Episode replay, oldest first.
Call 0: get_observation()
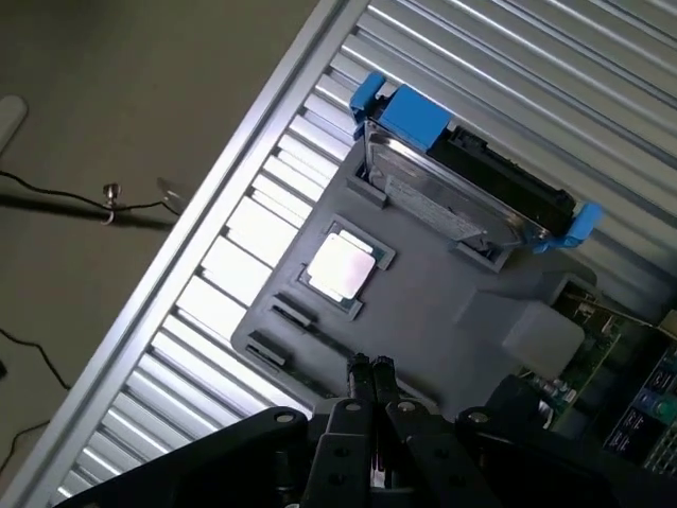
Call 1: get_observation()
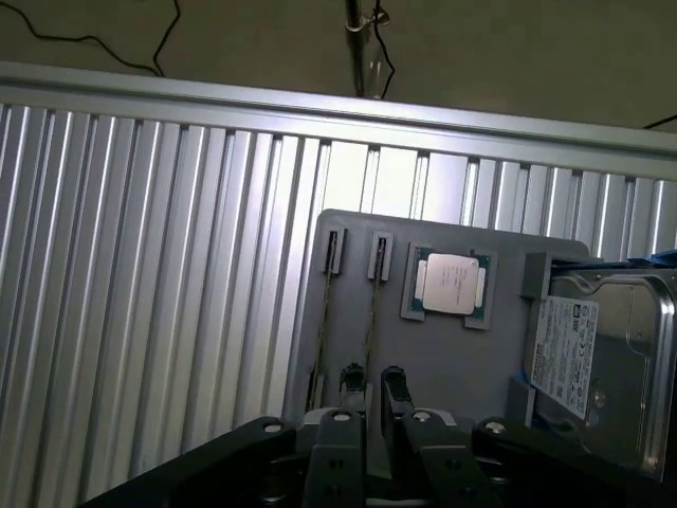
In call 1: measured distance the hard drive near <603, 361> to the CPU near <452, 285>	11.4 centimetres
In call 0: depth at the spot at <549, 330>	18.5 centimetres
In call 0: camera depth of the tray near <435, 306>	32.3 centimetres
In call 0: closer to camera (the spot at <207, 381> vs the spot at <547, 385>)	The spot at <547, 385>
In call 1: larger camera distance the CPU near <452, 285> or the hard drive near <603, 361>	The CPU
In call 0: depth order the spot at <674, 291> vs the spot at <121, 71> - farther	The spot at <121, 71>
